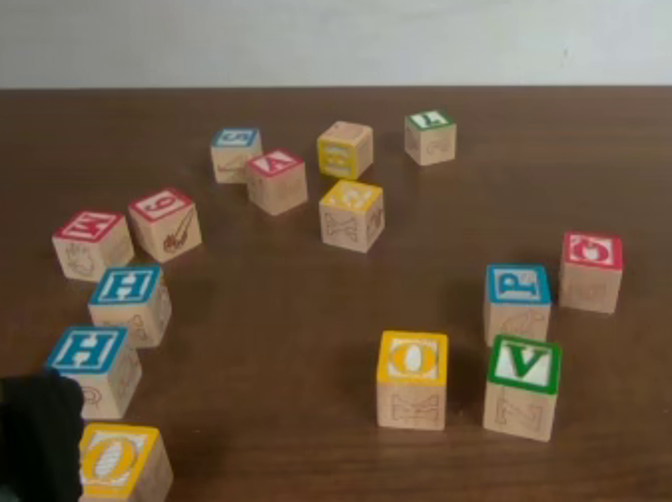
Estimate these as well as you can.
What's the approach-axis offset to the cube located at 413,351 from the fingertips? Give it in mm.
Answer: About 153 mm, forward only.
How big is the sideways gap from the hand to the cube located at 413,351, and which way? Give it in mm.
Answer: Close to 7 mm to the right.
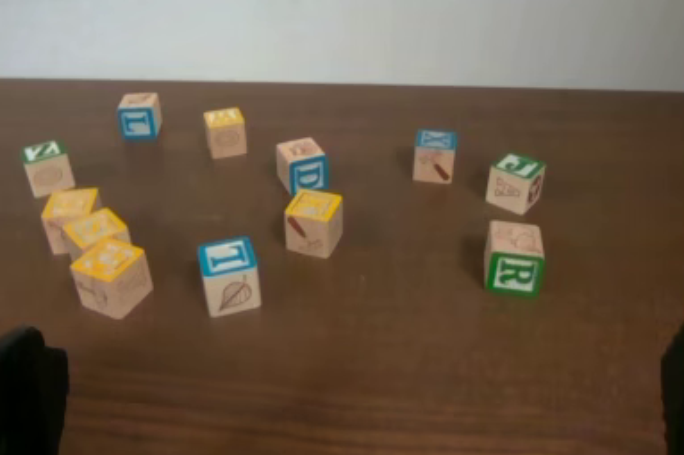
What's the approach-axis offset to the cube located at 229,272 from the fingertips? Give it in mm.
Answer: About 195 mm, forward only.
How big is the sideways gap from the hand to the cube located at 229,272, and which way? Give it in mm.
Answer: Close to 60 mm to the left.
